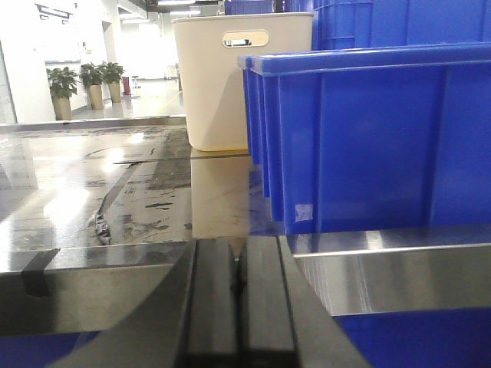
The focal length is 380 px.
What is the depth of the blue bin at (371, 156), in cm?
33.5
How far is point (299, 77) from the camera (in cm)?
30.0
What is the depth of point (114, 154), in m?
0.71
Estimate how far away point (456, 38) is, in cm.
67.5
